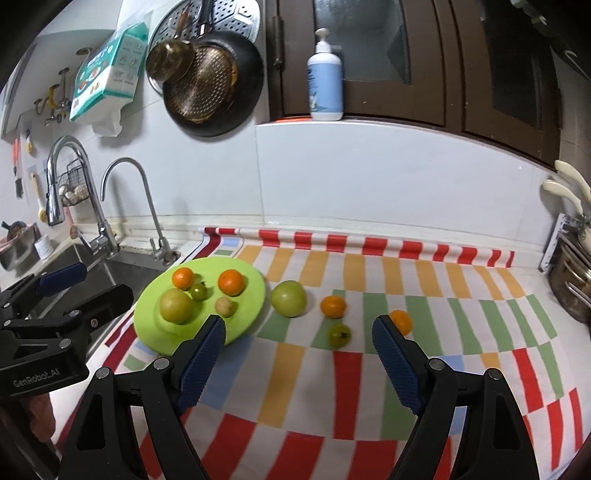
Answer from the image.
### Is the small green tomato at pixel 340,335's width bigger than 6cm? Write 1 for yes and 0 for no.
0

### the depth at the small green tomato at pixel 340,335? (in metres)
About 0.252m from the camera.

